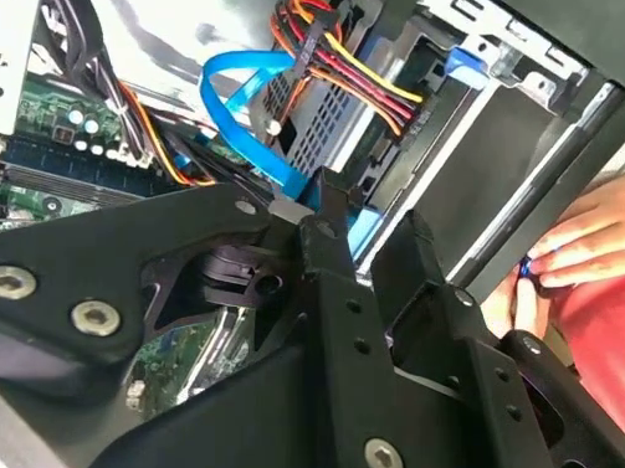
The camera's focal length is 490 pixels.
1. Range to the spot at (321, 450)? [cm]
It's roughly 6.7 centimetres from the lens.
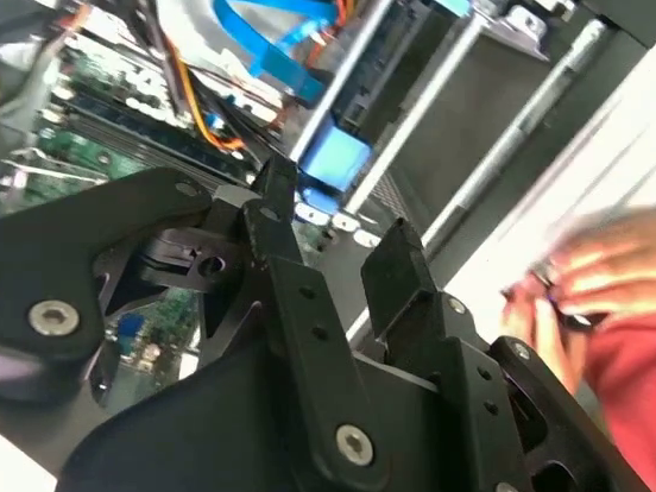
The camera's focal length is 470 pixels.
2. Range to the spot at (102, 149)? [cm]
It's roughly 35.1 centimetres from the lens.
